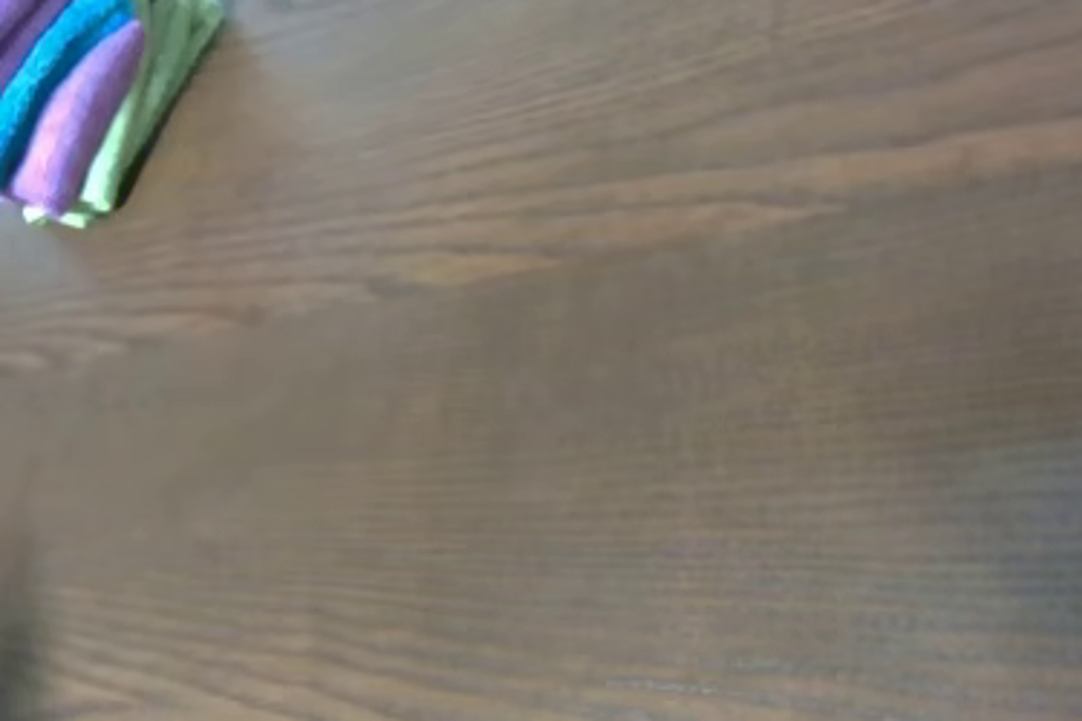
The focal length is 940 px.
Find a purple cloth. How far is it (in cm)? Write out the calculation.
Position in the image: (88, 96)
Edge pixels: (35, 207), (117, 31)
Size in pixels = √((117 - 35)² + (207 - 31)²) = 194 px
Physical size ≈ 11.2 cm
Distance = focal length · physical size / size in pixels = 940 · 11.2 / 194 = 54.3 cm
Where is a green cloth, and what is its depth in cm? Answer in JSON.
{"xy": [177, 15], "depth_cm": 58.2}
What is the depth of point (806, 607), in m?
0.257
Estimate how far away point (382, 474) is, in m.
0.361
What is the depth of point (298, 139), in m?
0.490
